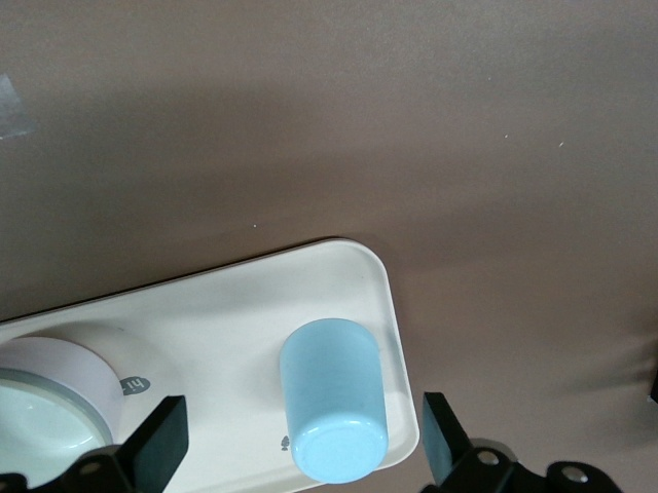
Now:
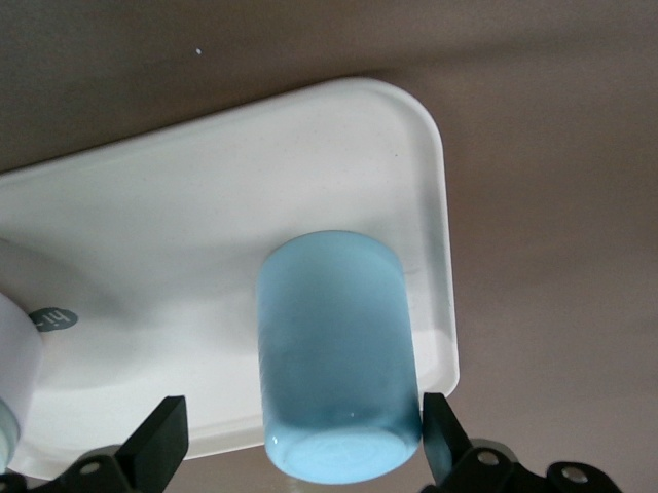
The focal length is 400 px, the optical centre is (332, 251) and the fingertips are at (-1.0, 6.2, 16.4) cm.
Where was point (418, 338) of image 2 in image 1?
[387, 399]
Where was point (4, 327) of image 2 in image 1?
[111, 386]
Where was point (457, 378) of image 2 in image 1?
[417, 437]
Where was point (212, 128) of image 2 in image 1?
[255, 265]
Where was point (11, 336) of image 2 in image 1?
[114, 392]
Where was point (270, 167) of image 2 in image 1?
[289, 285]
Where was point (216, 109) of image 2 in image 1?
[258, 254]
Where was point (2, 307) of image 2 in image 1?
[110, 373]
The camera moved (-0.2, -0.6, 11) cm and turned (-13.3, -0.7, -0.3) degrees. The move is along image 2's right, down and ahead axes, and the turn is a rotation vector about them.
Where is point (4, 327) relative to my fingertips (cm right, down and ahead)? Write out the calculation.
In image 1: (111, 386)
Lens distortion: small
Corrected for the turn = (111, 386) rotated by (13.3, 0.7, 0.3) degrees = (127, 287)
Disparity in x = 127 - 4 = 123 px
Pixels from centre = 127 - 332 = -205 px
Depth = (focal length * move right - pixels from centre * move ahead) / disparity = (400 * (-0.2) - (-205) * 11) / 123 = (-80 - (-2255)) / 123 = 2175 / 123 = 17.7 cm
Right of the camera: about -14.7 cm
Down from the camera: about 3.4 cm
Offset = (right, down, depth) - fingertips = (-14.7, 3.4, 17.7) - (-1.0, 6.2, 16.4) = (-13.7, -2.8, 1.3) cm
If I closed now, would that point be between the fingertips? no
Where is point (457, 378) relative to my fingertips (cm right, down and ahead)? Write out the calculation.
In image 1: (417, 437)
Lens distortion: small
Corrected for the turn = (417, 437) rotated by (13.3, 0.7, 0.3) degrees = (415, 334)
Disparity in y = 334 - 378 = -44 px
Pixels from centre = 334 - 251 = 83 px
Depth = (focal length * move down - pixels from centre * move ahead) / disparity = (400 * (-0.6) - 83 * 11) / (-44) = (-240 - 913) / (-44) = -1153 / (-44) = 26.2 cm
Right of the camera = (x - centre x) * depth / focal length = (457 - 332) * 26.2 / 400 = 8.2 cm
Down from the camera = (y - centre y) * depth / focal length = (378 - 251) * 26.2 / 400 = 8.3 cm
Offset = (right, down, depth) - fingertips = (8.2, 8.3, 26.2) - (-1.0, 6.2, 16.4) = (9.2, 2.1, 9.8) cm
If I closed now, would that point be between the fingertips? no
